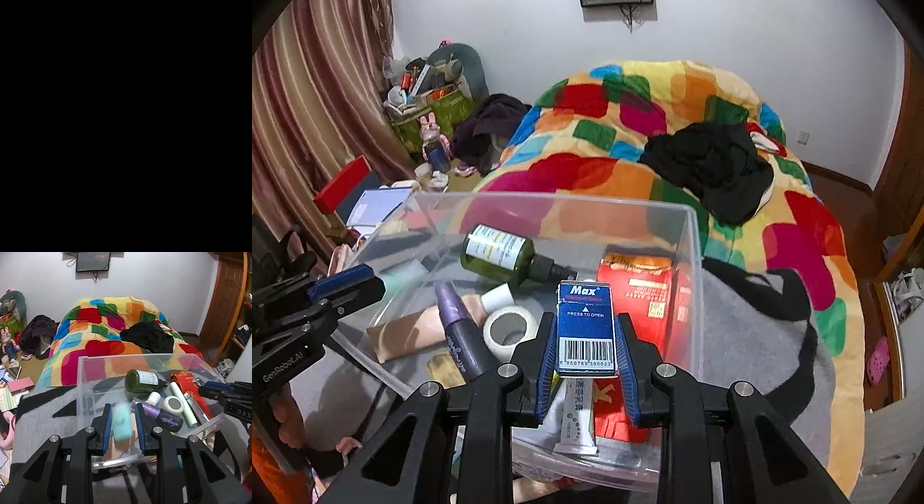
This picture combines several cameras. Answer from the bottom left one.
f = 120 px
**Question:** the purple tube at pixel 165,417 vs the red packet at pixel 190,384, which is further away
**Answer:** the red packet

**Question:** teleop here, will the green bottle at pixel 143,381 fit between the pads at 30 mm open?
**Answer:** no

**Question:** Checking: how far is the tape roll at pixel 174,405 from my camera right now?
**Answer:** 187 mm

